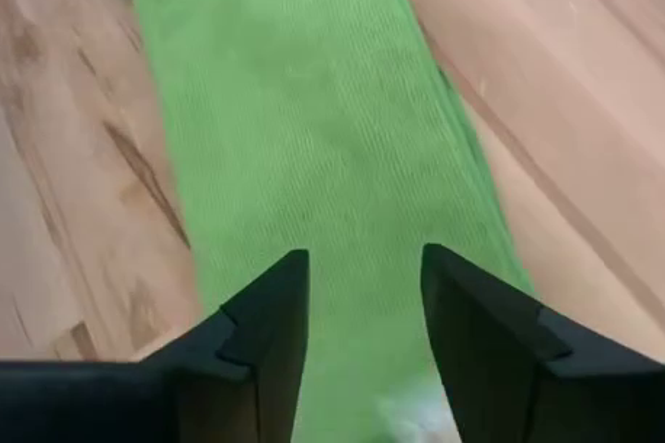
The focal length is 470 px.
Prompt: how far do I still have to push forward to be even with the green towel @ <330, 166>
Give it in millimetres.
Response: approx. 113 millimetres

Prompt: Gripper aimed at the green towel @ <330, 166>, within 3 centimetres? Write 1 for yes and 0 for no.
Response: 1

